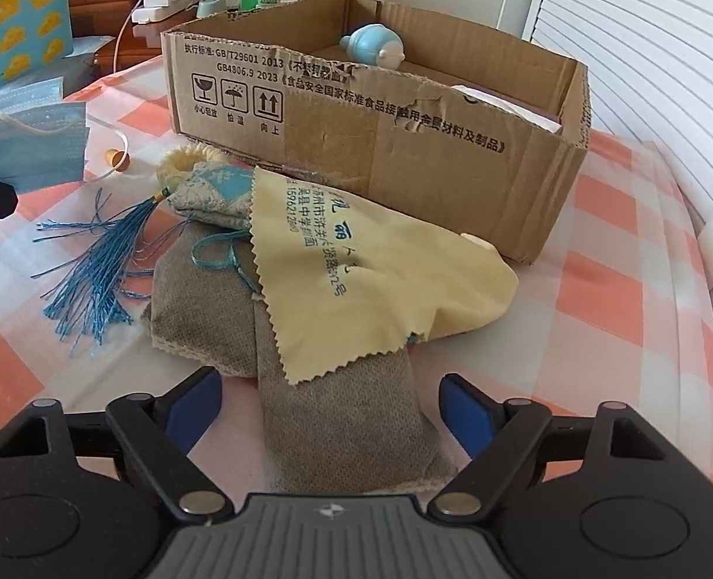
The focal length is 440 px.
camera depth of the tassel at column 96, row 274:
18.2 cm
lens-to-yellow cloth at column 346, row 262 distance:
16.8 cm
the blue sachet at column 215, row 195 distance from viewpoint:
18.0 cm
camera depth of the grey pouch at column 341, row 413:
14.1 cm
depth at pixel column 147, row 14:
63.5 cm
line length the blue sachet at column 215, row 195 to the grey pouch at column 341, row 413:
10.7 cm
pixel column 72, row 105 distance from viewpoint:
17.2 cm
